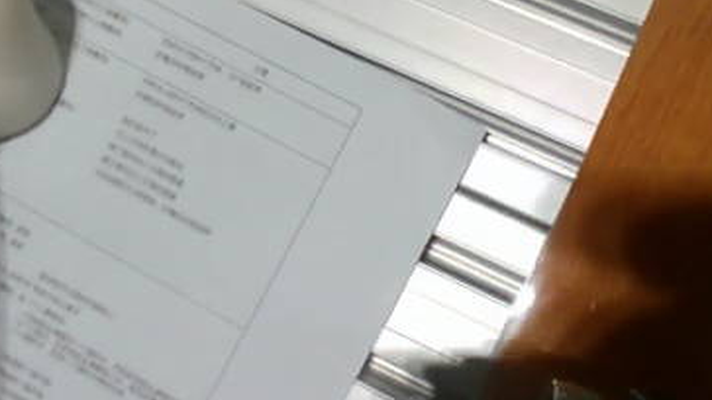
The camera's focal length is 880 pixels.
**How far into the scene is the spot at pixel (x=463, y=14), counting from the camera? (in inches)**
11.8 inches.

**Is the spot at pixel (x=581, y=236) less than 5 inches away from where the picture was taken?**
Nope.

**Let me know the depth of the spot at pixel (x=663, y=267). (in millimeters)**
281 millimeters.

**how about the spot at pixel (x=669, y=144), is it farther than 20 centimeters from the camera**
Yep.

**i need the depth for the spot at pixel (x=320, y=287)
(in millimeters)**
301 millimeters.

